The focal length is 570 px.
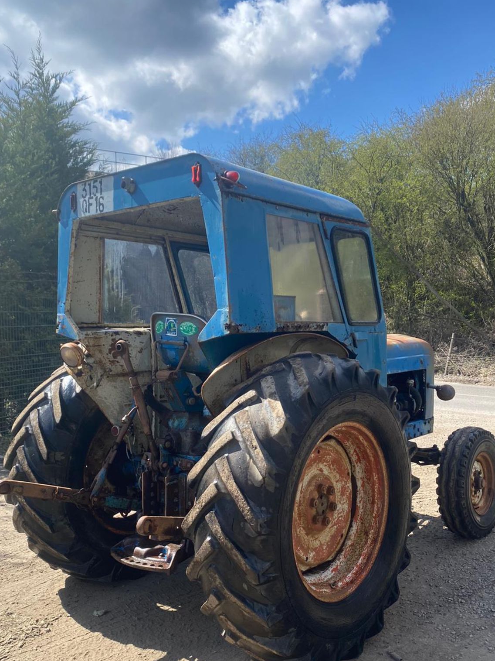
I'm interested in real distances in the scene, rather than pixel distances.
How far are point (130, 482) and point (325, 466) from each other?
134 cm

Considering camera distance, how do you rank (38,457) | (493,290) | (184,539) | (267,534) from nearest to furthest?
(267,534) → (184,539) → (38,457) → (493,290)

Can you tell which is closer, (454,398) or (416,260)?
(454,398)

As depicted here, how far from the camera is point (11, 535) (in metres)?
4.71

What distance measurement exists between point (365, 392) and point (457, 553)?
198 centimetres

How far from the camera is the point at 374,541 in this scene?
3.06 m

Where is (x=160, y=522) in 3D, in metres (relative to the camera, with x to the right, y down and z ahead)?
(-0.40, 0.88, 2.58)

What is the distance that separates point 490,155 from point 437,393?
18.5 m

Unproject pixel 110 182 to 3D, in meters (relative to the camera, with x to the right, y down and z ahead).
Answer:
(-0.76, -0.82, 3.25)

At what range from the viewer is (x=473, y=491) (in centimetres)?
441

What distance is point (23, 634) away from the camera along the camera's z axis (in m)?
3.11

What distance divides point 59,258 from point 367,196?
817 inches

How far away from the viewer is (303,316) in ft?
10.8

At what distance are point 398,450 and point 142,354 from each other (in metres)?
1.52

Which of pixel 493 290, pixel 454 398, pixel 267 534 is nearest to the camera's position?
pixel 267 534

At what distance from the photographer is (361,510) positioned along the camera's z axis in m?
3.10

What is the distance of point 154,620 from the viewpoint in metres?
3.22

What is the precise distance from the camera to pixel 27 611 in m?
3.36

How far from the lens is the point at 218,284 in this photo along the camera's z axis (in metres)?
2.76

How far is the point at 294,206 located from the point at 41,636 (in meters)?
2.77

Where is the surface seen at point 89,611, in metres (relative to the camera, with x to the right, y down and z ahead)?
(-0.94, 1.67, 3.35)

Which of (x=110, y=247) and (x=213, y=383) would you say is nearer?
(x=213, y=383)

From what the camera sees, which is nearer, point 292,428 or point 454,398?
point 292,428
